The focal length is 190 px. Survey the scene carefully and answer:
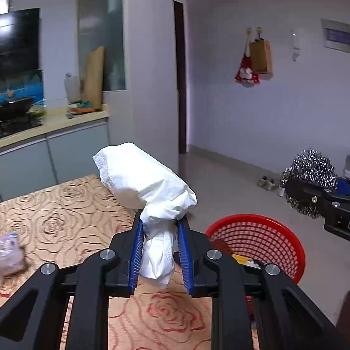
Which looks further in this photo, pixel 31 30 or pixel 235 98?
pixel 235 98

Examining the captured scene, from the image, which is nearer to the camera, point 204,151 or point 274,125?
point 274,125

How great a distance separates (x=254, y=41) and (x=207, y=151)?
1.437 meters

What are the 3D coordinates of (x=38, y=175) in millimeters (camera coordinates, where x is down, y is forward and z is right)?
(6, 855, -730)

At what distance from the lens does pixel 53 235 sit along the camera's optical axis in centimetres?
31.2

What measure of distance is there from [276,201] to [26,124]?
198.9 cm

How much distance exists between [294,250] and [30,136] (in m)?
1.125

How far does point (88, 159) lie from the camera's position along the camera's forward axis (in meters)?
1.062

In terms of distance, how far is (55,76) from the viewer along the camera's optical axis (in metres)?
1.139

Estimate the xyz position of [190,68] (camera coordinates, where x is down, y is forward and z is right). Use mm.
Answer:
(-1311, 2127, 207)

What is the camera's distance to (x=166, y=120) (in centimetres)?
104.8

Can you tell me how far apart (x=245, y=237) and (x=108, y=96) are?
0.983m

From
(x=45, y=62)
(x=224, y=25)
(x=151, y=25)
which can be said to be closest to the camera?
(x=151, y=25)

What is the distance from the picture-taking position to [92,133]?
102.6 cm

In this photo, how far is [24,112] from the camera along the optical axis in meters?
0.873

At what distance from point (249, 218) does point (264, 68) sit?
162.6cm

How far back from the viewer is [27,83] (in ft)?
3.282

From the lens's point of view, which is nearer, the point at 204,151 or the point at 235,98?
the point at 235,98

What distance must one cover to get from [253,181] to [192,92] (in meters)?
1.292

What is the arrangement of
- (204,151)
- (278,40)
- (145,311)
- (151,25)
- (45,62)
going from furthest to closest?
(204,151) > (278,40) > (45,62) > (151,25) > (145,311)

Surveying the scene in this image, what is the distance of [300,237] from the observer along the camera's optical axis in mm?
1135

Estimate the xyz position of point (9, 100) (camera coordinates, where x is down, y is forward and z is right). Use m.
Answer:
(-0.422, 0.724, -0.919)

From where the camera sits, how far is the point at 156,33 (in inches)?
31.24
